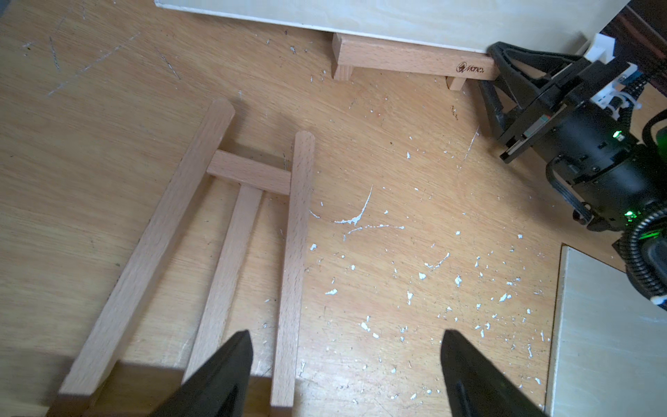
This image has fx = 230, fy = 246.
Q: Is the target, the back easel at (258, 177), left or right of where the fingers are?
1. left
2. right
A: 1
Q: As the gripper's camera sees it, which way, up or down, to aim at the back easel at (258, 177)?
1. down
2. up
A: 2
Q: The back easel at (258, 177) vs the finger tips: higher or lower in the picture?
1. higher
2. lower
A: 1
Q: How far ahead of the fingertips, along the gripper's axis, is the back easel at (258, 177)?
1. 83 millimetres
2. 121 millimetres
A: 2
